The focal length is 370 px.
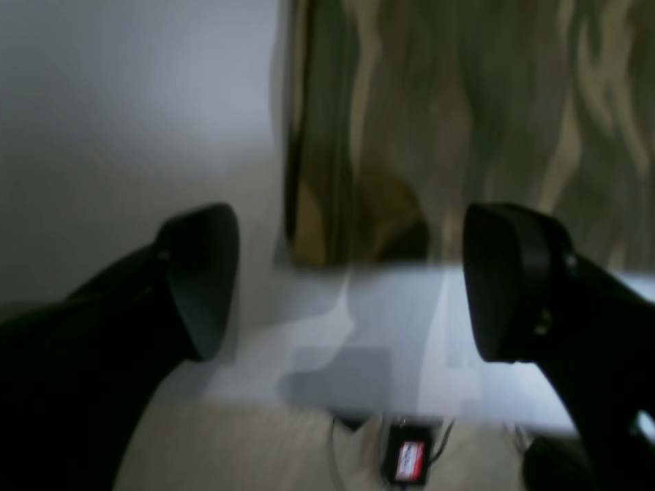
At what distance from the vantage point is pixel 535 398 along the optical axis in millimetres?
140

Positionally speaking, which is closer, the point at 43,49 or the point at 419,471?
the point at 43,49

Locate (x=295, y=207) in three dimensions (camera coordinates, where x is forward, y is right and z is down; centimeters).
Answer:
(12.8, -1.0, -1.3)

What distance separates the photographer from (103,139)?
4.54 inches

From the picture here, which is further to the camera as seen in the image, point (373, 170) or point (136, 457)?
point (136, 457)

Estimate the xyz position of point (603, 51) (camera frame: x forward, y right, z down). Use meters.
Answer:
(0.138, 0.110, -0.078)

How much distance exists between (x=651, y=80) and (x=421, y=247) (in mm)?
119

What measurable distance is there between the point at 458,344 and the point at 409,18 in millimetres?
121

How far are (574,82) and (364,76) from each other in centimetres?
8.5

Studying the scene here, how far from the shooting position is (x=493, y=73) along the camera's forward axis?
13.5 cm

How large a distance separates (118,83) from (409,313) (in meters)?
0.119

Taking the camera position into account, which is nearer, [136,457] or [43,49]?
[43,49]

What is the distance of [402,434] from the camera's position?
0.802 m

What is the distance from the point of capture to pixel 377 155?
13.2 cm

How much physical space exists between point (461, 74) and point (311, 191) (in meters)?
0.071

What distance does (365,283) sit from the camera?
0.133 metres

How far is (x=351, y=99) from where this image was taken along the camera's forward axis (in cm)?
12.7

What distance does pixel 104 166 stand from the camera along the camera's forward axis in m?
0.116

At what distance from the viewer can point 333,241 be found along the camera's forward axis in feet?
0.431

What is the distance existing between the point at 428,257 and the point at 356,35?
8.1 centimetres

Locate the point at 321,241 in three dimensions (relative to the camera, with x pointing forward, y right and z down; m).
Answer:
(0.131, -0.002, -0.001)
